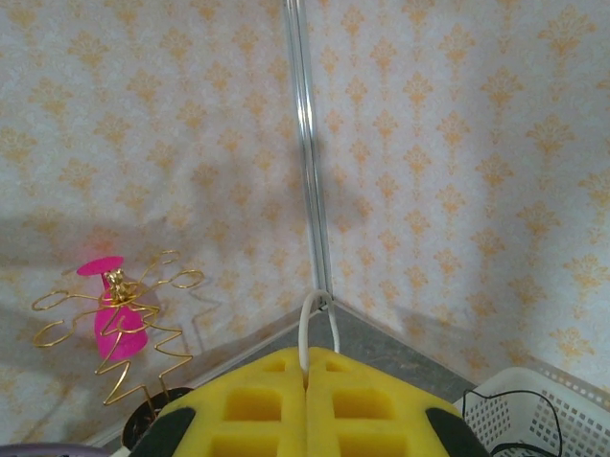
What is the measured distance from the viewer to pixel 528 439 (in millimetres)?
582

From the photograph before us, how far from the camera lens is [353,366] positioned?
0.080m

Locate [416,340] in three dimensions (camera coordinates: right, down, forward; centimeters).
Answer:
(24.7, 24.9, 82.7)

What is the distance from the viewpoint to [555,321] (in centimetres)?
56.8

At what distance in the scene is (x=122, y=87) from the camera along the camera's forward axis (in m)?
0.630

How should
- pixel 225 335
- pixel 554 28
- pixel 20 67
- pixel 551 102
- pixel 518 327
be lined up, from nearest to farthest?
pixel 554 28 < pixel 551 102 < pixel 20 67 < pixel 518 327 < pixel 225 335

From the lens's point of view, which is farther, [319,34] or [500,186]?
[319,34]

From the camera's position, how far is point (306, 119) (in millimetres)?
850

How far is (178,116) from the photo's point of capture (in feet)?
2.294

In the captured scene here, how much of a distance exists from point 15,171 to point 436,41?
678mm

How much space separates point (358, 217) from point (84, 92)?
575 mm

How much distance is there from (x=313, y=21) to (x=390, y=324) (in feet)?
2.258

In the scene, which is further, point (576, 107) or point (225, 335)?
point (225, 335)

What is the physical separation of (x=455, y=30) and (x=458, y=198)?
10.28 inches

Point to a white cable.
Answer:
(304, 330)

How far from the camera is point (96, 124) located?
622mm

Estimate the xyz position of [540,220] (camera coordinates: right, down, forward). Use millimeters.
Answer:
(343, -11, 538)

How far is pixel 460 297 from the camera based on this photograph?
69.7cm
